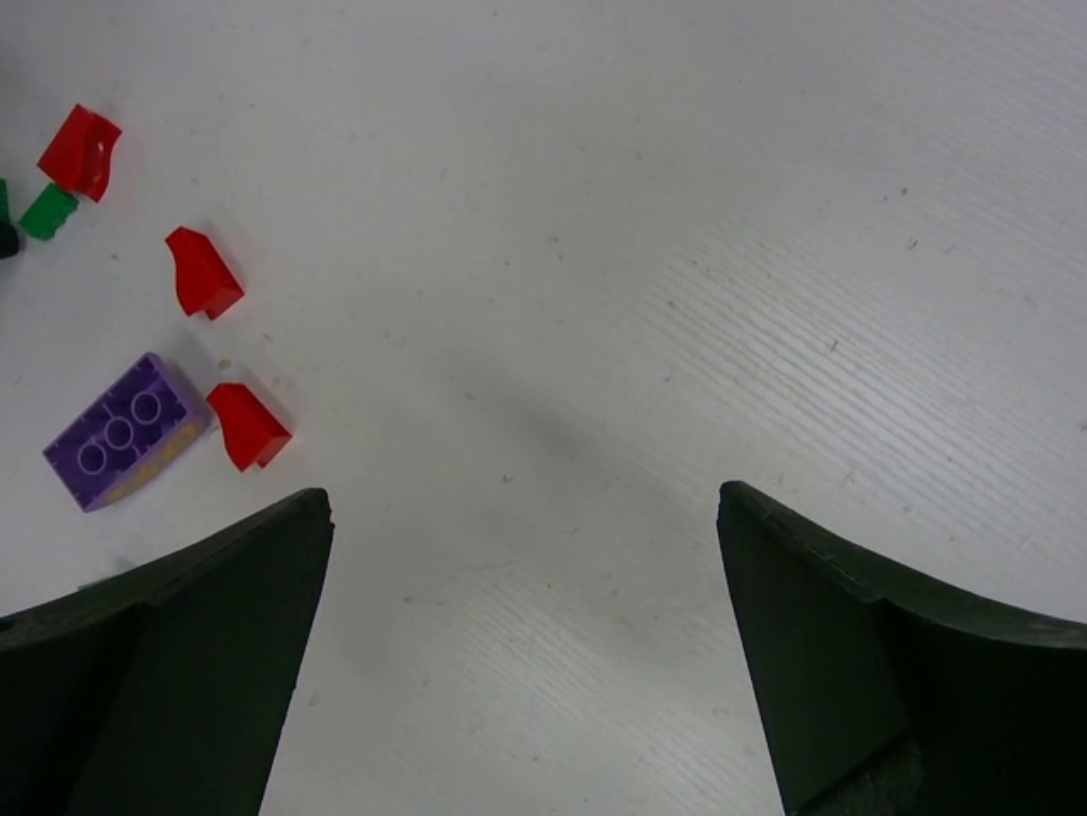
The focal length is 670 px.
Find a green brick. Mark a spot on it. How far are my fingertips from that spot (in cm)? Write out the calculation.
Where the fingertips would meet: at (523, 500), depth ≈ 14.9 cm
Green brick: at (48, 211), depth ≈ 28.5 cm
Forward = object depth - fingertip depth = 28.5 - 14.9 = 13.6 cm
Right of the fingertips ≈ -20.9 cm
Down from the fingertips ≈ -10.6 cm
Straight-line distance = √(forward² + right² + down²) = √(13.6² + (-20.9)² + (-10.6)²) = 27.1 cm
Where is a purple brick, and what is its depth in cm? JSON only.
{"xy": [123, 430], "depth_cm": 26.6}
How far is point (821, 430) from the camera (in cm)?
24.2
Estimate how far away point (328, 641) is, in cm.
27.3
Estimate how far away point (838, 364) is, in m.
0.240
